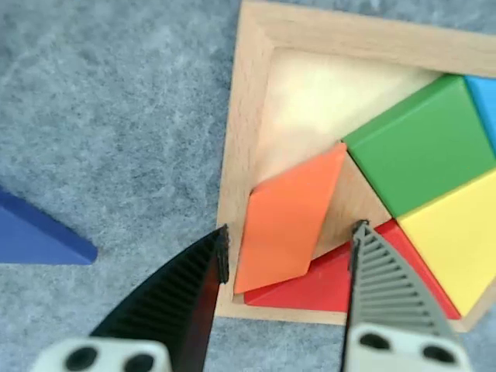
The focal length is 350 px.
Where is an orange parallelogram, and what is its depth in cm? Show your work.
Position in the image: (291, 218)
Edges: (247, 205), (321, 229)
Size in pixels = √((321 - 247)² + (229 - 205)²) = 78 px
Physical size ≈ 2.8 cm
Distance = focal length × physical size / size in pixels = 350 × 2.8 / 78 = 12.6 cm
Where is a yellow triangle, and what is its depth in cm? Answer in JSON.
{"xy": [457, 241], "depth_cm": 12.7}
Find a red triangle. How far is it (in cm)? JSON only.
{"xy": [325, 283], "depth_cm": 13.8}
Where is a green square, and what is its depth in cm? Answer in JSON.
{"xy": [422, 142], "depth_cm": 10.5}
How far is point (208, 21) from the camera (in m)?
0.094
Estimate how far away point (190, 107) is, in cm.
10.7
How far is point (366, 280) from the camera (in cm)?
9.5
